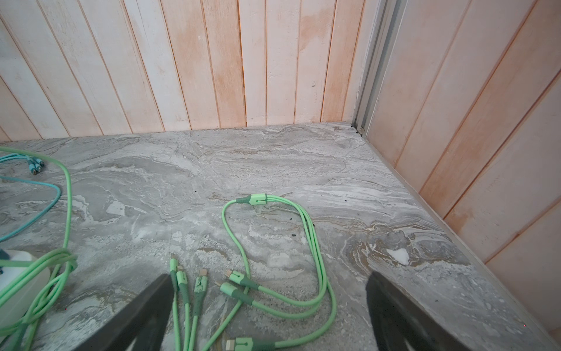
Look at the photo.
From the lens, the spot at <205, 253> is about 220mm away.
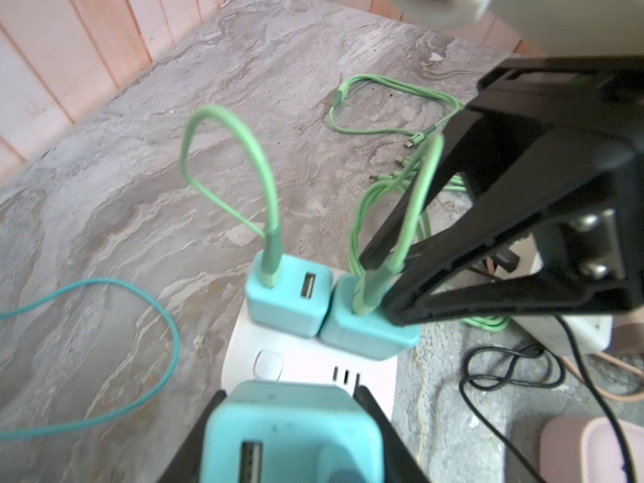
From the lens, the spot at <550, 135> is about 93mm away.
